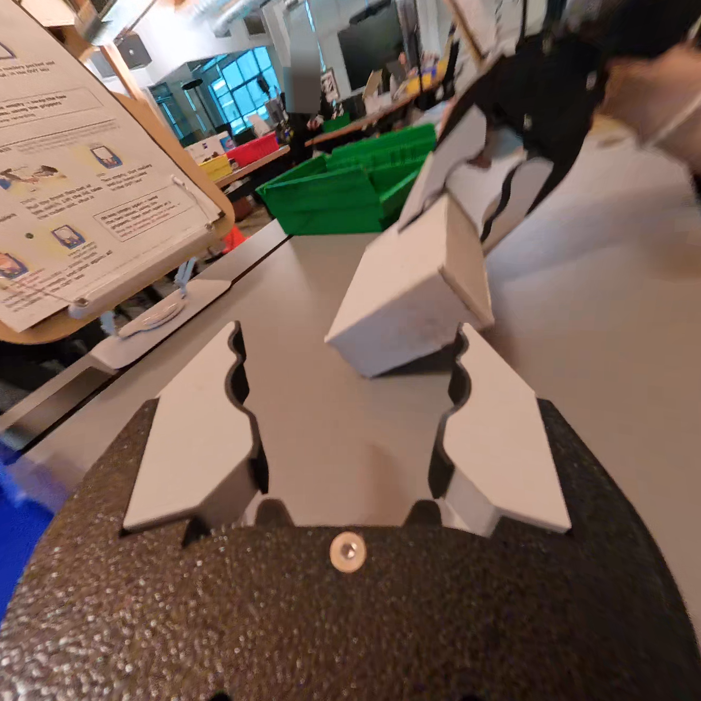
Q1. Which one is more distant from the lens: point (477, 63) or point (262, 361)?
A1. point (477, 63)

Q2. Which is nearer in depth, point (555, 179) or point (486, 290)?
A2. point (486, 290)

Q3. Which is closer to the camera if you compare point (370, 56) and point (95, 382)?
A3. point (95, 382)

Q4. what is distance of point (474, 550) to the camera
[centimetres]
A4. 5.0

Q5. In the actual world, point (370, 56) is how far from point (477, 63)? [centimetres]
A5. 526.5

